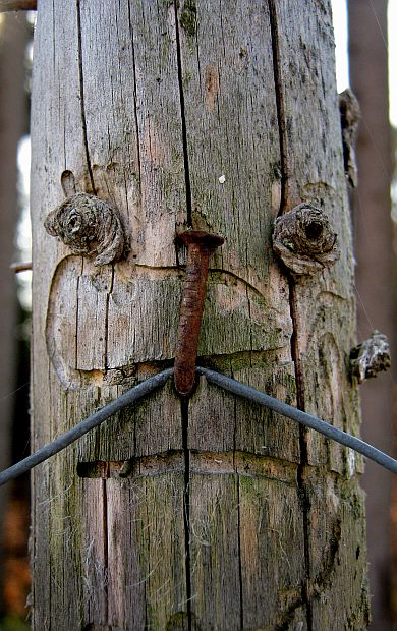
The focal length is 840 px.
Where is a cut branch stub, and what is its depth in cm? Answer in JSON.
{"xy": [349, 132], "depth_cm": 40.9}
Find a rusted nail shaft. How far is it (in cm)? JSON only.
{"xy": [192, 305], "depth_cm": 33.0}
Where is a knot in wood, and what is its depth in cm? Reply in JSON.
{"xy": [88, 228], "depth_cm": 34.2}
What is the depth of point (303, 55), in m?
0.369
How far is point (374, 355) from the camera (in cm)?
36.8
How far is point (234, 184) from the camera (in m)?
0.349
